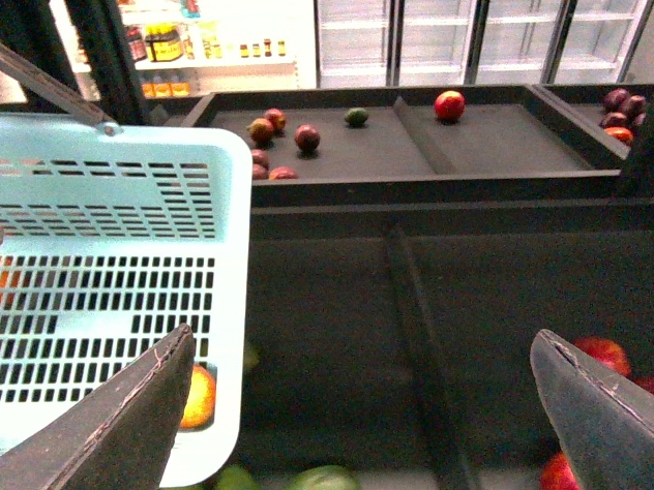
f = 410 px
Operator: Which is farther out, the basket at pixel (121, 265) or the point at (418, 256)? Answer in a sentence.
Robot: Checking the basket at pixel (121, 265) against the point at (418, 256), the farther from the camera turns out to be the point at (418, 256).
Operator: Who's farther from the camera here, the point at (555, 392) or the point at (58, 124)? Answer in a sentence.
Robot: Of the point at (555, 392) and the point at (58, 124), the one with the larger depth is the point at (58, 124).
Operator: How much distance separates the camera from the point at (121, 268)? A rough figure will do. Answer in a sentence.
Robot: The distance between the camera and the point at (121, 268) comes out to 50 centimeters.
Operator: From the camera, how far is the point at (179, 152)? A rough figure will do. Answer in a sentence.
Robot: Looking through the camera, the point at (179, 152) is about 40 centimeters away.
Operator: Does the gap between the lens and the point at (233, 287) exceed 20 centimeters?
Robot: yep
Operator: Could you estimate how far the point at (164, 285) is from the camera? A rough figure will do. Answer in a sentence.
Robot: In this image, the depth of the point at (164, 285) is roughly 50 centimeters.
